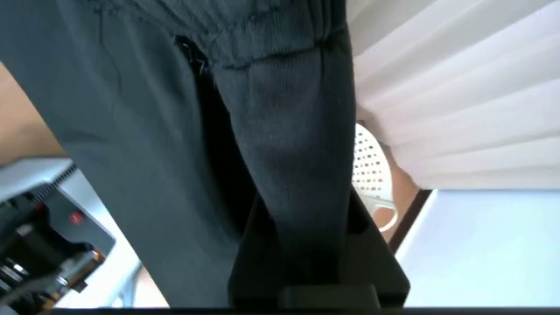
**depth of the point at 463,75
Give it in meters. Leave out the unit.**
0.906

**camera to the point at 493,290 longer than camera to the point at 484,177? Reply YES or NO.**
NO

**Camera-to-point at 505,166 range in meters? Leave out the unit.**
1.092

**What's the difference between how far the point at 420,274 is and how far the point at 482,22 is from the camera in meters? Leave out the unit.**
0.432

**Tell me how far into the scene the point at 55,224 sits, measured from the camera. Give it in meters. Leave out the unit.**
0.765

